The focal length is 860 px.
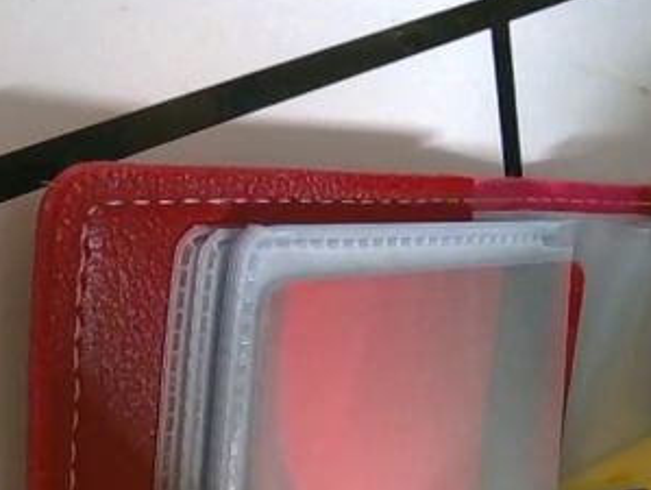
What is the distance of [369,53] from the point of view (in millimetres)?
105

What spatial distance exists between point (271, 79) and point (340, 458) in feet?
0.138

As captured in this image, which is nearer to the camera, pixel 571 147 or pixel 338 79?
pixel 338 79

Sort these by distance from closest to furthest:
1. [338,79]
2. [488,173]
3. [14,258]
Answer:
[14,258] < [338,79] < [488,173]

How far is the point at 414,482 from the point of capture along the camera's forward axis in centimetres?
10.2

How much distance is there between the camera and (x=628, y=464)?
135 millimetres

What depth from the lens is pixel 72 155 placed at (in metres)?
0.081

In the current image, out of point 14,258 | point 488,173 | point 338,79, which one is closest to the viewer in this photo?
point 14,258

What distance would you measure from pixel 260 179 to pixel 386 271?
17 mm

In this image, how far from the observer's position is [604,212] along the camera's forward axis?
0.445ft

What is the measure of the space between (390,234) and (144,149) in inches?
1.08

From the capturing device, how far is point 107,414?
3.11 inches

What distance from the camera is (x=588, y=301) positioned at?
0.416 ft

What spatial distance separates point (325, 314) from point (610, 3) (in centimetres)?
7.8

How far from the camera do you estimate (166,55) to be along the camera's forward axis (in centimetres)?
8.7

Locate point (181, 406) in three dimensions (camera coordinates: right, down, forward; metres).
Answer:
(-0.014, 0.016, 0.083)

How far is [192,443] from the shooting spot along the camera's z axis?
0.275 ft

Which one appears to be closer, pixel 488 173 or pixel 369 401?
pixel 369 401

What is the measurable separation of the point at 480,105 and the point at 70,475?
73mm

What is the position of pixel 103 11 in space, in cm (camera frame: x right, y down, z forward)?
(-2.1, -2.2, 8.2)

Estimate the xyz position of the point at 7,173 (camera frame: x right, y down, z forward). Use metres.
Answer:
(-0.029, -0.007, 0.077)
